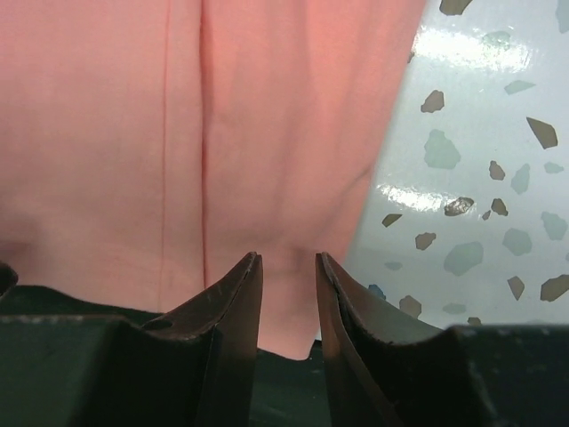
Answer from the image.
(1) Out of the spot at pixel column 35, row 215 and the spot at pixel column 363, row 412, which is closer in? Use a full sentence.
Solution: Of the spot at pixel column 35, row 215 and the spot at pixel column 363, row 412, the shallower in depth is the spot at pixel column 363, row 412.
(2) What's farther from the viewpoint: the spot at pixel column 298, row 342 or the spot at pixel column 350, row 403? Use a full sentence.
Solution: Comparing how far the spot at pixel column 298, row 342 and the spot at pixel column 350, row 403 are from the camera, the farther is the spot at pixel column 298, row 342.
(3) please estimate depth for the spot at pixel column 241, row 410
Answer in centimetres. Use a full sentence.
Solution: The z-distance from the camera to the spot at pixel column 241, row 410 is 9 cm.
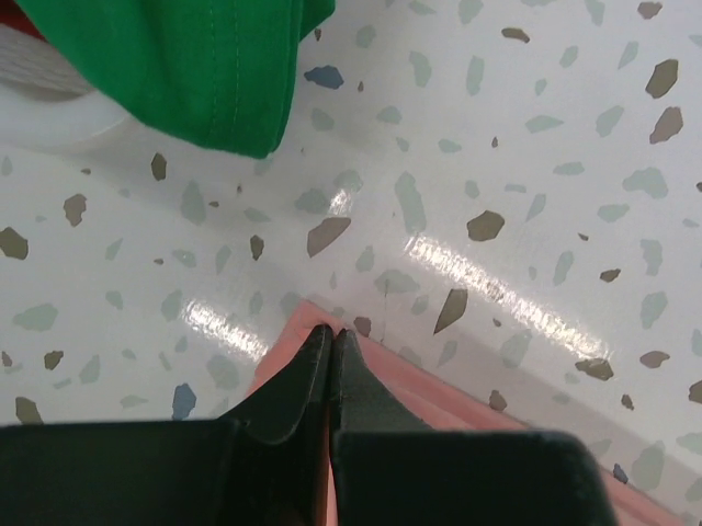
(4) please estimate depth for the spot at pixel column 239, row 213
Answer in centimetres. Use a full sentence.
Solution: The z-distance from the camera to the spot at pixel column 239, row 213 is 22 cm.
